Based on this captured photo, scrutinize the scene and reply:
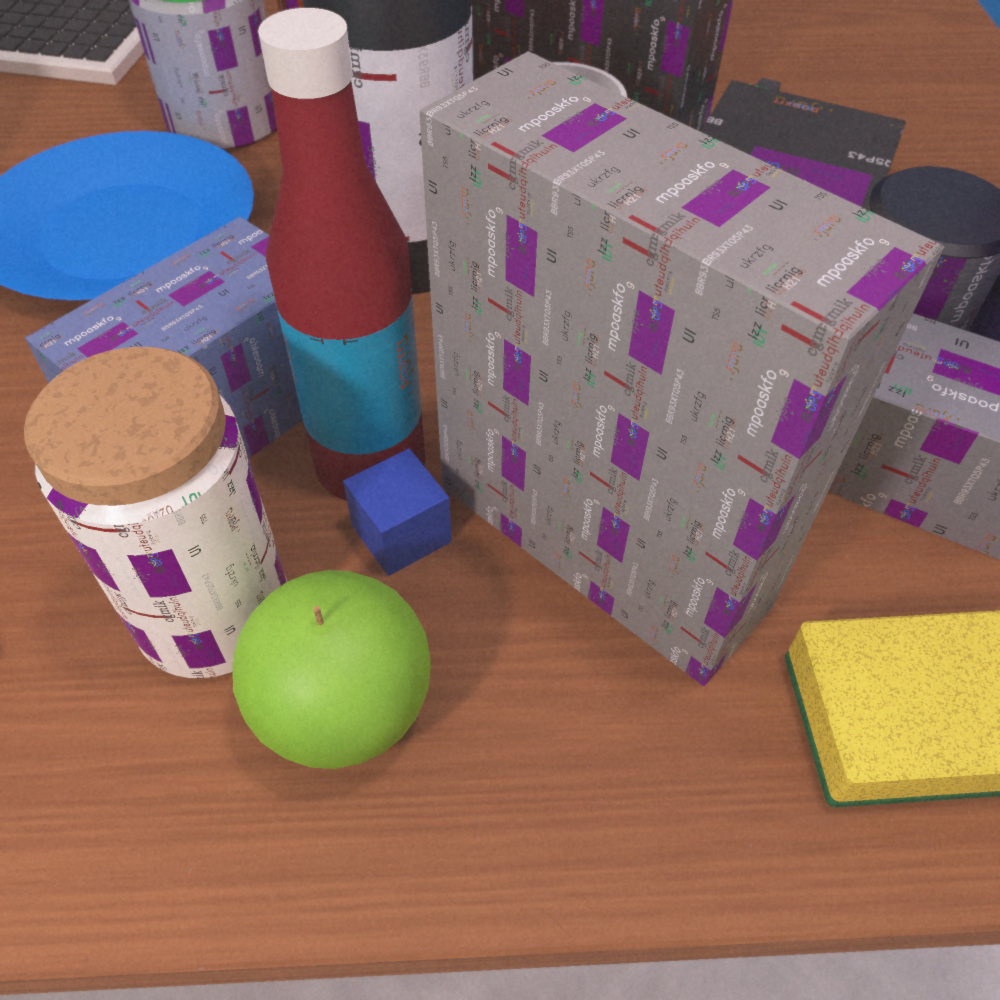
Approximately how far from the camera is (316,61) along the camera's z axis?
31.3 centimetres

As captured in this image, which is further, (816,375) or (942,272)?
(942,272)

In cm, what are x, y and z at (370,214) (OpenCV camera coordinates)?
(-5.1, -11.3, 36.5)

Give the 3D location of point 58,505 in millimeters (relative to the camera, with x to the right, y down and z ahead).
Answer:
(-155, 2, 326)

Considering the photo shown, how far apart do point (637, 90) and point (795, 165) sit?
11.9 cm

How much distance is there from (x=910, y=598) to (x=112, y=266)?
1.670 feet

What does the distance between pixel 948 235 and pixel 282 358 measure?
33.5 centimetres

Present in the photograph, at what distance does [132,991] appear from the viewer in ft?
3.899

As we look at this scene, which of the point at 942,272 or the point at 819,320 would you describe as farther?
the point at 942,272

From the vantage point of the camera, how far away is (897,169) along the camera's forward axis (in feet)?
2.211

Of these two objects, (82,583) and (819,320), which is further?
(82,583)

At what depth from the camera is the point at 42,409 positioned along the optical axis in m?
0.327

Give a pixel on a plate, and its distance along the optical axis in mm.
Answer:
(112, 209), 628 mm

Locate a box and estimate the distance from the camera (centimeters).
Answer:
(648, 347), 31.1 centimeters

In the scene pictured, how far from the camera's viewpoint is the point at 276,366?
47.7 centimetres

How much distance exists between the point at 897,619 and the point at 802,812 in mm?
95

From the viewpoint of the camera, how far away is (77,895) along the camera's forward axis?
36.5 cm

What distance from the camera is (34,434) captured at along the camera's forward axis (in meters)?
0.320

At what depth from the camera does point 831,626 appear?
0.406 metres
